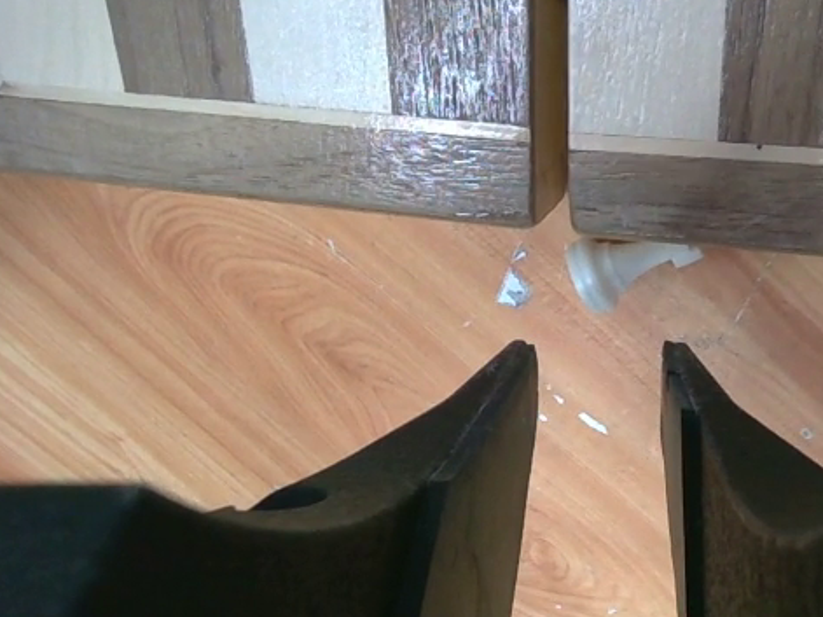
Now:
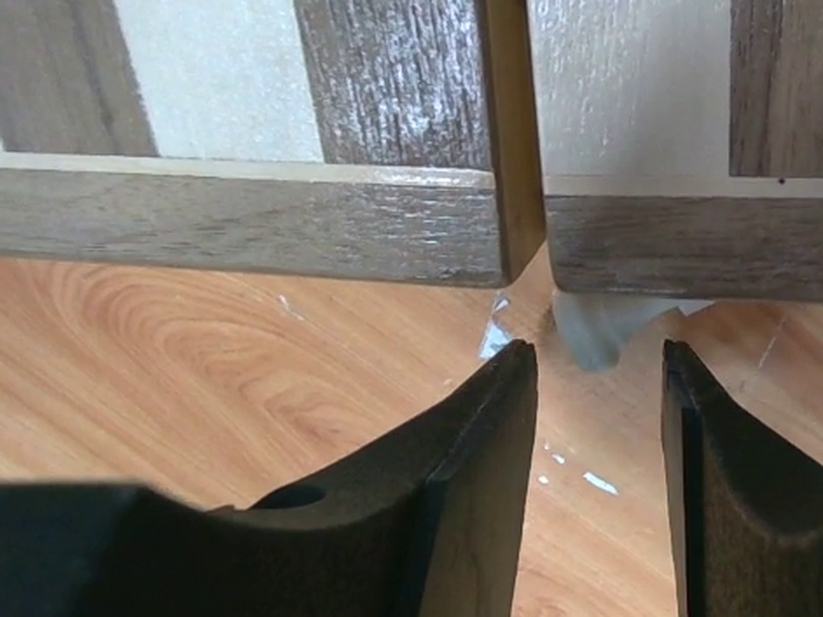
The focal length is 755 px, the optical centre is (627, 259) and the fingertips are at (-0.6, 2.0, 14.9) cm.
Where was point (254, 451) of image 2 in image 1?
[288, 382]
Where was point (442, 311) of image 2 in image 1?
[468, 260]
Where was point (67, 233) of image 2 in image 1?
[166, 164]
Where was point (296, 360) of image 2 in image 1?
[335, 299]
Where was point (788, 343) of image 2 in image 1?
[762, 301]
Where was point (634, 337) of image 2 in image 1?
[632, 285]
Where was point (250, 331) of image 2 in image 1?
[298, 270]
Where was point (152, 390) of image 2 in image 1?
[204, 321]
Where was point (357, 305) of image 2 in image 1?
[394, 250]
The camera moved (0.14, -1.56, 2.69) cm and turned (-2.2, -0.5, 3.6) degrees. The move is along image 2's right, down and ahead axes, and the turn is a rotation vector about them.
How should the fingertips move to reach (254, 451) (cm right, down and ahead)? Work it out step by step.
In image 1: (288, 382)
Lens distortion: small
Without the rotation = (288, 382) rotated by (2.2, 0.5, -3.6) degrees = (305, 373)
Parallax in y = 373 - 451 = -78 px
Pixels from centre = 373 - 259 = 114 px
Depth = (focal length * move down - pixels from centre * move ahead) / parallax = (755 * (-1.56) - 114 * 2.69) / (-78) = (-1177.8 - 306.66) / (-78) = -1484.46 / (-78) = 19.0 cm
Right of the camera = (x - centre x) * depth / focal length = (254 - 627) * 19.0 / 755 = -9.4 cm
Down from the camera = (y - centre y) * depth / focal length = (451 - 259) * 19.0 / 755 = 4.8 cm
From the fingertips = (right, down, depth) - fingertips = (-9.4, 4.8, 19.0) - (-0.6, 2.0, 14.9) = (-8.8, 2.8, 4.1) cm
Between the fingers? no
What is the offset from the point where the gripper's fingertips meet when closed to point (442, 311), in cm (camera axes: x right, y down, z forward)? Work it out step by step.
In image 1: (468, 260)
Lens distortion: small
Without the rotation = (468, 260) rotated by (2.2, 0.5, -3.6) degrees = (474, 241)
Parallax in y = 241 - 311 = -70 px
Pixels from centre = 241 - 259 = -18 px
Depth = (focal length * move down - pixels from centre * move ahead) / parallax = (755 * (-1.56) - (-18) * 2.69) / (-70) = (-1177.8 - (-48.42)) / (-70) = -1129.38 / (-70) = 16.1 cm
Right of the camera = (x - centre x) * depth / focal length = (442 - 627) * 16.1 / 755 = -3.9 cm
Down from the camera = (y - centre y) * depth / focal length = (311 - 259) * 16.1 / 755 = 1.1 cm
From the fingertips = (right, down, depth) - fingertips = (-3.9, 1.1, 16.1) - (-0.6, 2.0, 14.9) = (-3.3, -0.9, 1.2) cm
Between the fingers? maybe
